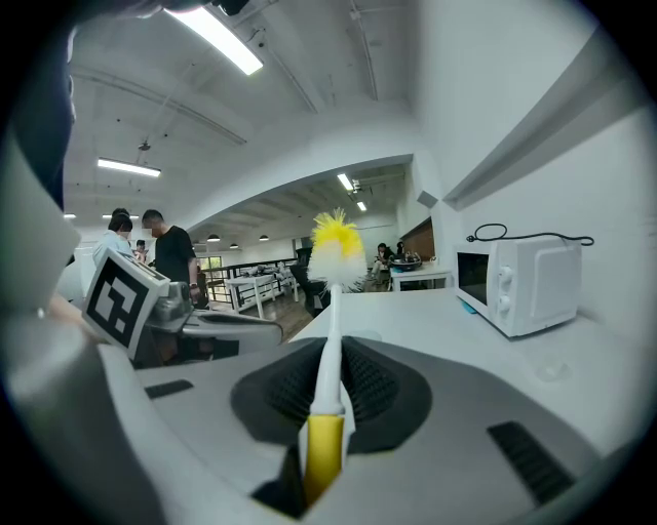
Pixel (228, 230) has a depth from the camera of 5.03 meters.
From the lens, pixel (245, 160) is about 2.39 meters away.
The range from the camera to pixel (299, 135) is 2.00 meters.
Comparing pixel (371, 328) with pixel (421, 157), the nearer to the camera is pixel (371, 328).
Along the camera's viewing axis, pixel (247, 219) is 4.85 meters out.
